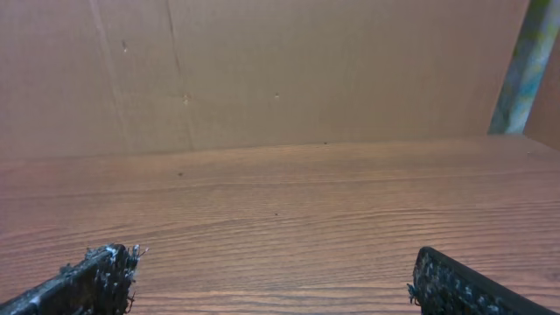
What's the distance to point (297, 122) from the camera position in centimeters? No need to be exact.
Answer: 62
Let me know the depth of point (349, 286). Answer in centimeters. No need to be exact.
Answer: 30
Point (121, 152) further away than point (435, 40)? (Y/N)
Answer: Y.
